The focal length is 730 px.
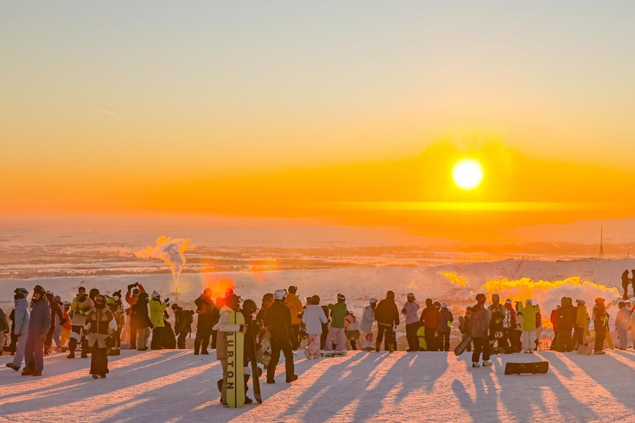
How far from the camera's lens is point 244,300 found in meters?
12.9

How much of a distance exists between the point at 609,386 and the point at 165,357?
10.6 metres

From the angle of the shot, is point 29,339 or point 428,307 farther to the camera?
point 428,307

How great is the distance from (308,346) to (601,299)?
805 centimetres

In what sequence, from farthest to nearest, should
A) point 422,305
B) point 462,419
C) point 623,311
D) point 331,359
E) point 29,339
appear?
1. point 422,305
2. point 623,311
3. point 331,359
4. point 29,339
5. point 462,419

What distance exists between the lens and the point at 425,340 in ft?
71.3

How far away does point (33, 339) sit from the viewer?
15.1 m

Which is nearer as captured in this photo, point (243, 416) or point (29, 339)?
point (243, 416)

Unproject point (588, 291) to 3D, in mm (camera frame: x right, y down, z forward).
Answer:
(25141, 7390, 68000)

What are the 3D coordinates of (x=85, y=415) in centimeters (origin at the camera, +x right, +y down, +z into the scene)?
(-350, 308, 1104)

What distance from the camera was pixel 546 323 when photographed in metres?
61.1

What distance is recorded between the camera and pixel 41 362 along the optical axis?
15219 millimetres

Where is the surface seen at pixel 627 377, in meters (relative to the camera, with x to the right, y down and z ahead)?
(6.56, 3.51, 15.53)

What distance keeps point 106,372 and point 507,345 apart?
1162cm

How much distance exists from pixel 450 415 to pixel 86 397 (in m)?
6.17

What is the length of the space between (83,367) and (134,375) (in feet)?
7.05

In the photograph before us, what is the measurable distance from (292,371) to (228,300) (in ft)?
10.2

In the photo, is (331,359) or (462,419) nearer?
(462,419)

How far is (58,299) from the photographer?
19.9 meters

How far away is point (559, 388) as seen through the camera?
13.9m

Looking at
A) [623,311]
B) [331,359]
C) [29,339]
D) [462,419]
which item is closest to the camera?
[462,419]

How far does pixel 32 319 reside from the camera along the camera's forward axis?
15000mm

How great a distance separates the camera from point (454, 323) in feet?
223
